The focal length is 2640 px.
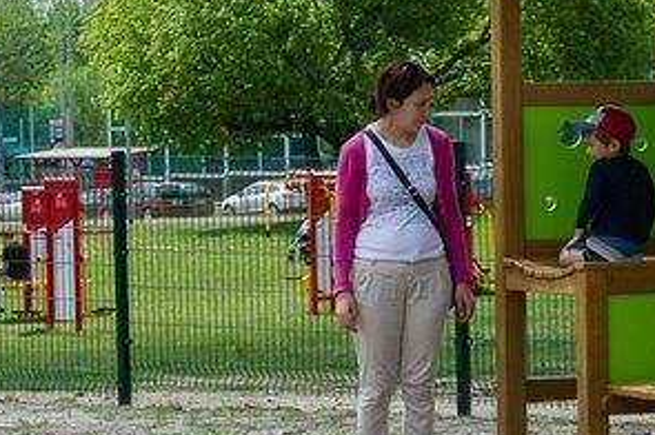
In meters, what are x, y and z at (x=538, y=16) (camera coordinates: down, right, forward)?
(-4.19, 4.40, 55.29)

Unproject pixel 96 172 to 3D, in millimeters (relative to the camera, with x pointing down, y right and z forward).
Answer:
(-404, -2048, 23394)

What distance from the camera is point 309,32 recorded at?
5307cm

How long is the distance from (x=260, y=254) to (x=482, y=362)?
193 centimetres

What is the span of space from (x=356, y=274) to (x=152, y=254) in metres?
8.98

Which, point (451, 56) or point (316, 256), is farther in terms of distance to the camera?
point (451, 56)

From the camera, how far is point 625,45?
186 feet

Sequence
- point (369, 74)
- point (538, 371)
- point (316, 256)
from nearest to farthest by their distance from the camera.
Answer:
point (538, 371), point (316, 256), point (369, 74)

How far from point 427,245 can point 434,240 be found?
0.04 meters

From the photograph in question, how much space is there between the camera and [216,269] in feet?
66.1

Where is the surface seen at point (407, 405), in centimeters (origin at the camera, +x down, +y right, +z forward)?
(79, 34, 1117)

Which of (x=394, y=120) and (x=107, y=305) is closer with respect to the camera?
(x=394, y=120)

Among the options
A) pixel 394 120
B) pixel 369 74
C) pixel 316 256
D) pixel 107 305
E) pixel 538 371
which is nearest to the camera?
pixel 394 120

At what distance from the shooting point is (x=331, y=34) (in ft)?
175

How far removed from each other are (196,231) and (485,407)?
431 cm

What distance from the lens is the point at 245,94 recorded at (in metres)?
54.0

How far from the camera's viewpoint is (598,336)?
35.7 ft

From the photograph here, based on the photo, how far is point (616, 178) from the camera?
11.2 meters

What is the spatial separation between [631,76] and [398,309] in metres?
44.2

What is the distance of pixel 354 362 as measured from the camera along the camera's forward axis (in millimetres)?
20015

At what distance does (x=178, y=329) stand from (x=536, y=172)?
10582 millimetres

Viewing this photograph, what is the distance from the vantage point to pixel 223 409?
53.1 ft

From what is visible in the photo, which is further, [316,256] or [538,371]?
[316,256]
